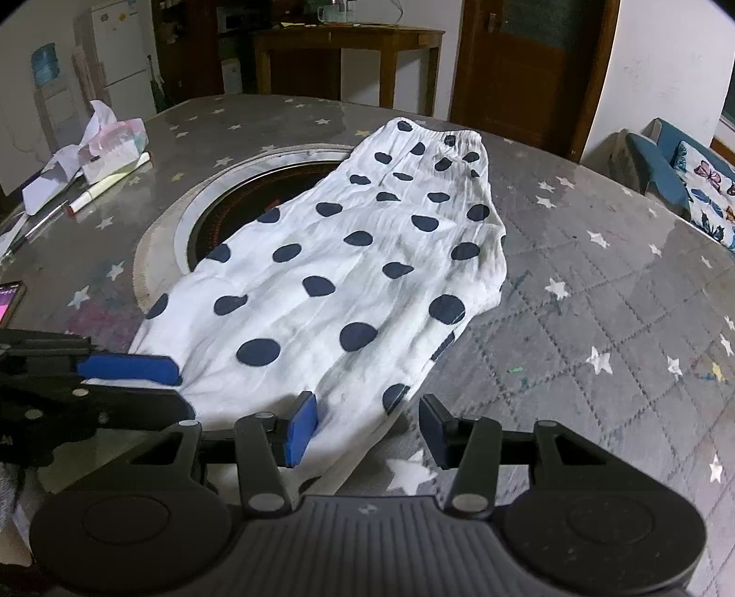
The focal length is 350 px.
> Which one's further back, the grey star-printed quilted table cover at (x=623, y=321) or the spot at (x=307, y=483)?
The grey star-printed quilted table cover at (x=623, y=321)
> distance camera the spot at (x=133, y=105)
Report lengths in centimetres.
233.3 centimetres
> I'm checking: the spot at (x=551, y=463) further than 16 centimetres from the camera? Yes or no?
No
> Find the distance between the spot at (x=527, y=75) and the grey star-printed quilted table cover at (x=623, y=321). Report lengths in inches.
89.6 inches
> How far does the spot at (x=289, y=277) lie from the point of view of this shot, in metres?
0.223 metres
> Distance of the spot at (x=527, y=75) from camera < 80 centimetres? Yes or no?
No
